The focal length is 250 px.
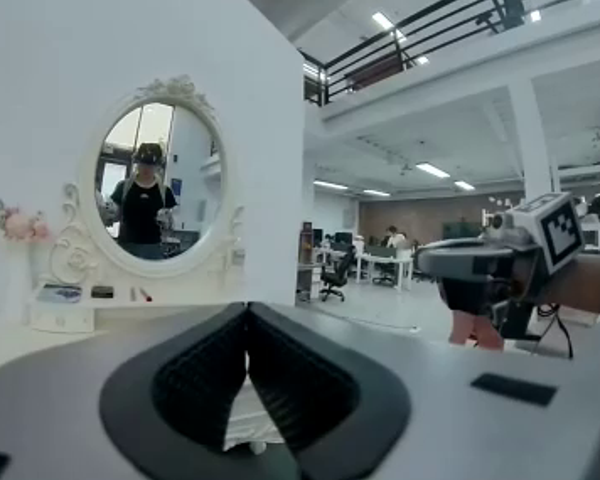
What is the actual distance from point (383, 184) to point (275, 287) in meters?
5.292

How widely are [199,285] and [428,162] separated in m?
5.005

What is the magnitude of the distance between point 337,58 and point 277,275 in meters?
3.830

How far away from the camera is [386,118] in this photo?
9.618ft

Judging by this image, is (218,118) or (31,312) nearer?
(31,312)

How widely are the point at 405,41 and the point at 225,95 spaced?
3416mm

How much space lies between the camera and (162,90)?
680mm

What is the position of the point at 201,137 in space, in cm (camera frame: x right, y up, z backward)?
(-37.1, 38.8, -86.3)

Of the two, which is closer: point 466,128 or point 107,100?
point 107,100

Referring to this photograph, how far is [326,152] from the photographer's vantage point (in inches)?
170.90

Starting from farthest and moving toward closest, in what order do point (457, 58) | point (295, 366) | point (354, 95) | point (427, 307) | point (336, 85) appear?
point (427, 307) > point (336, 85) > point (354, 95) > point (457, 58) > point (295, 366)

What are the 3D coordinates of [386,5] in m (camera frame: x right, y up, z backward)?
(1.968, 4.367, -3.670)

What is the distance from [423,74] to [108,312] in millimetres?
3362

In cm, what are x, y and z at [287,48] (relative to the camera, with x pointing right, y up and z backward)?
(-2.7, 101.4, -111.7)

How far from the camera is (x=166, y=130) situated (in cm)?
76.7

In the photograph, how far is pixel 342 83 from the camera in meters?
3.688

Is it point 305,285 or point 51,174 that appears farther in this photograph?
point 305,285

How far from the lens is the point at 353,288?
5.863 metres

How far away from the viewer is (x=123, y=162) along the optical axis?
2.239 ft

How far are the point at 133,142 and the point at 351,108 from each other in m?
3.263

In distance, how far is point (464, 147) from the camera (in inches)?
158.74

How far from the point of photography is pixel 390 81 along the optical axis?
9.092ft

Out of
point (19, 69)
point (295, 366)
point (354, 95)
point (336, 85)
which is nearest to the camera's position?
point (295, 366)
